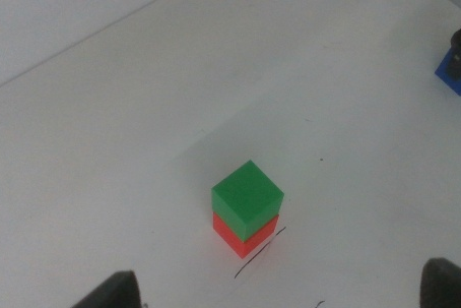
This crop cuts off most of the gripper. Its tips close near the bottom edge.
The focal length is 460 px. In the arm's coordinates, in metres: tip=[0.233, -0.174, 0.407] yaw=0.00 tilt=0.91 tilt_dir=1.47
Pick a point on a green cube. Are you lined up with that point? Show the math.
Green cube: at (247, 193)
Going straight down, the gripper lands: below the picture
Gap right in the picture ≈ 0.004 m
Gap up in the picture ≈ 0.171 m
Picture right, in the arm's axes = (cos(yaw), sin(yaw)) = (cos(0.00), sin(0.00)) = (1.000, 0.000)
Picture up, in the arm's axes = (-sin(yaw), cos(yaw)) = (0.000, 1.000)
Move = gap right × picture right + gap up × picture up = 0.004 × (1.000, 0.000) + 0.171 × (0.000, 1.000) = (0.004, 0.171) m
New position = tip + move = (0.233, -0.174) + (0.004, 0.171) = (0.237, -0.003) m
Distance to move = √(0.004² + 0.171²) = 0.171 m
Lined up (within 0.02 m)? 0.171 ≥ 0.02, so no
